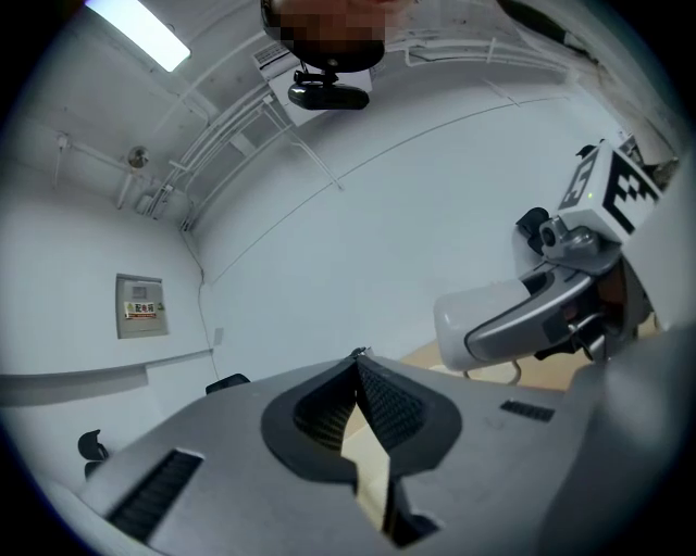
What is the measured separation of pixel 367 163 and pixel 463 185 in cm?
78.3

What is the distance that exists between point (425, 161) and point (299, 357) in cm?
184.3

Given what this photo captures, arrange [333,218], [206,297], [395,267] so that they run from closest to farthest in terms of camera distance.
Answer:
[395,267] < [333,218] < [206,297]

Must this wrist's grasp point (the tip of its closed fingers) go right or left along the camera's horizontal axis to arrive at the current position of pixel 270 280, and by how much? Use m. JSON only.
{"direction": "left", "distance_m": 0.664}

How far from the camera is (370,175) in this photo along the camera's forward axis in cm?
117.4

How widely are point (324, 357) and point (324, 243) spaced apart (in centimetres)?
84.2

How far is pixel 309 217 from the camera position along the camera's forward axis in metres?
1.254

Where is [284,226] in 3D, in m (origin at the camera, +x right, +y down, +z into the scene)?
(-0.550, -0.433, 1.301)

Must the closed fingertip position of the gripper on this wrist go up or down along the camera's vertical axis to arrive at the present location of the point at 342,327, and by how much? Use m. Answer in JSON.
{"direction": "down", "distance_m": 0.295}

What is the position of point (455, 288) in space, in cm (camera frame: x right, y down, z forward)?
(69.1, 7.1, 96.7)

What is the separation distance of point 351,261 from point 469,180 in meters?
1.113

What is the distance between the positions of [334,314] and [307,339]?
0.293m

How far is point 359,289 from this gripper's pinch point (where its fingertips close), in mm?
1003

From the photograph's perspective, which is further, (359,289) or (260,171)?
(260,171)

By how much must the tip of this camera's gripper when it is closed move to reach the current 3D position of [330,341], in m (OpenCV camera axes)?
(-0.147, 0.405, 1.013)

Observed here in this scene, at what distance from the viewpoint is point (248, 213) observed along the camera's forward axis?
4.664ft

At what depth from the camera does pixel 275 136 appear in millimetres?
1312

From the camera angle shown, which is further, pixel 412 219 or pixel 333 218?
pixel 333 218

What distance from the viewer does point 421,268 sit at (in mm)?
1032

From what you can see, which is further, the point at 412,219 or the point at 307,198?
the point at 307,198

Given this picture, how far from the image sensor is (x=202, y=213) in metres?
1.631

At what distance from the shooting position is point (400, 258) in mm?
1068

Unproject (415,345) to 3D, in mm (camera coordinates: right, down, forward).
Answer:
(434, 449, 986)

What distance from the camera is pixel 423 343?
970 mm

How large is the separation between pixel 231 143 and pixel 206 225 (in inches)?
39.27

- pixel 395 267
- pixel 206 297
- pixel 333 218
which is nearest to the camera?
pixel 395 267

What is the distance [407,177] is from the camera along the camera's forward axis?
1106 mm
